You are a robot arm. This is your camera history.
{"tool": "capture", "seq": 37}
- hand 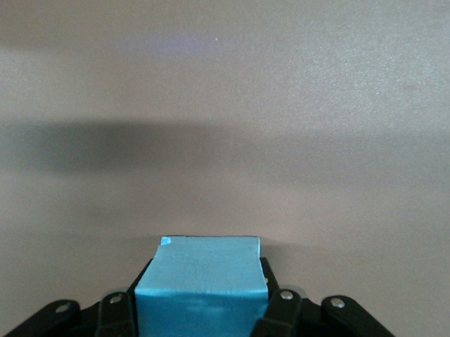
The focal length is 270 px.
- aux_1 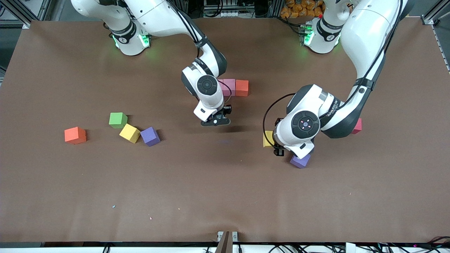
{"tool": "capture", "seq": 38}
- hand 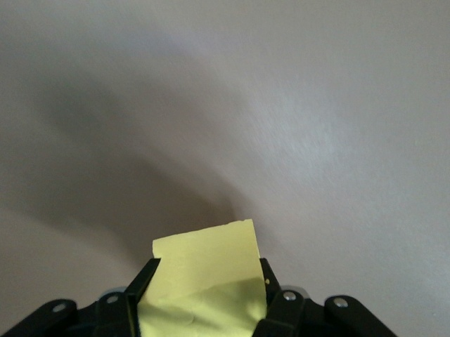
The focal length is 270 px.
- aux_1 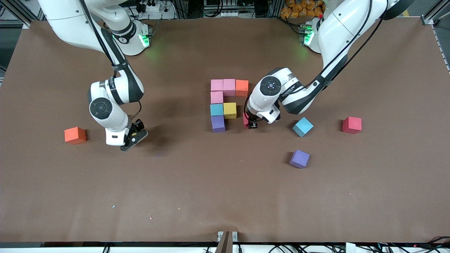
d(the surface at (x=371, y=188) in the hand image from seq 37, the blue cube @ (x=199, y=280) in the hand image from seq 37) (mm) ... 111
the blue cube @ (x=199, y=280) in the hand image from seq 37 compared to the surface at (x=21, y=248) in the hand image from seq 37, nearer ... blue cube @ (x=199, y=280) in the hand image from seq 37
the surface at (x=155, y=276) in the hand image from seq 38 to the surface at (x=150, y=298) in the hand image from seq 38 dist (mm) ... 14
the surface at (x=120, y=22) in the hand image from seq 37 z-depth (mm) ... 148
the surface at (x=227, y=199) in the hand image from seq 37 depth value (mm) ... 166
